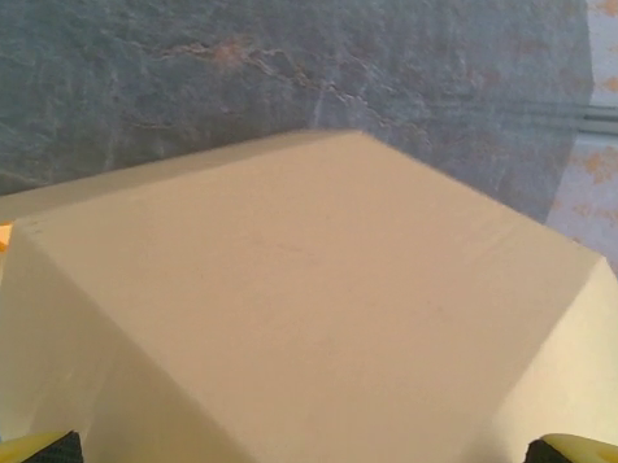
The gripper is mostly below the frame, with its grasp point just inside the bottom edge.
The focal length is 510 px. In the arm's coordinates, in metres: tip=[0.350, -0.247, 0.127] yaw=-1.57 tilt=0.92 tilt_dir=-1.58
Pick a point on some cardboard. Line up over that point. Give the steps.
Cardboard: at (307, 348)
Where the gripper would land: (305, 457)
Error right in the picture ≈ 0.013 m
Error up in the picture ≈ 0.014 m
Picture right, in the arm's axes = (cos(yaw), sin(yaw)) = (cos(-1.57), sin(-1.57)) = (0.001, -1.000)
Picture up, in the arm's axes = (-sin(yaw), cos(yaw)) = (1.000, 0.001)
Move = error right × picture right + error up × picture up = 0.013 × (0.001, -1.000) + 0.014 × (1.000, 0.001) = (0.014, -0.013) m
New position = tip + move = (0.350, -0.247) + (0.014, -0.013) = (0.364, -0.260) m
Distance to move = √(0.014² + (-0.013)²) = 0.019 m
Lined up before moving (within 0.02 m)? 0.019 < 0.02, so yes
